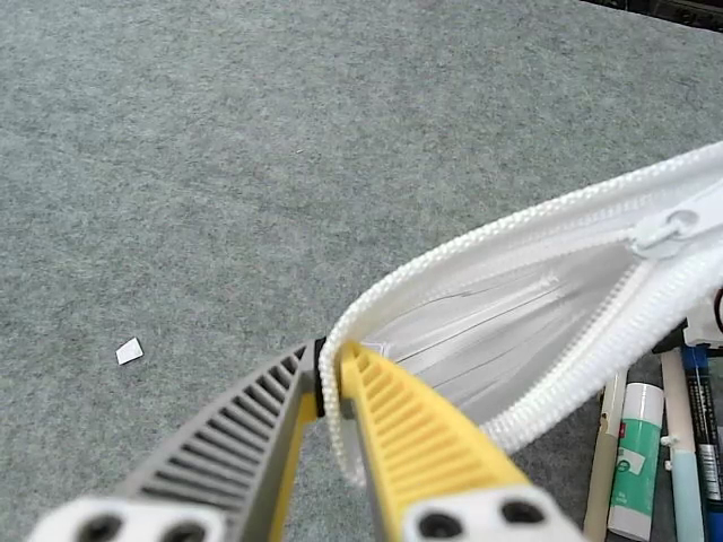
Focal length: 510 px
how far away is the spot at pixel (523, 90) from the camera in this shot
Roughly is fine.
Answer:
402 millimetres
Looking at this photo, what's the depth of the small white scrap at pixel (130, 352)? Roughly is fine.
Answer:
316 millimetres
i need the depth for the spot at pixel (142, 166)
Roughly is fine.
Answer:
369 millimetres
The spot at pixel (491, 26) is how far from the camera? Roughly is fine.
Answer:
430 millimetres
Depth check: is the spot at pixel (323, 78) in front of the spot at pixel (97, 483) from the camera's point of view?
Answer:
No
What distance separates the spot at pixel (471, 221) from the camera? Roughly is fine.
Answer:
354 millimetres
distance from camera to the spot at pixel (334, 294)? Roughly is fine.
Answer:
331 millimetres
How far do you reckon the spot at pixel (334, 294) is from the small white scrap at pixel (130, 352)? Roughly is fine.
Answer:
131 millimetres
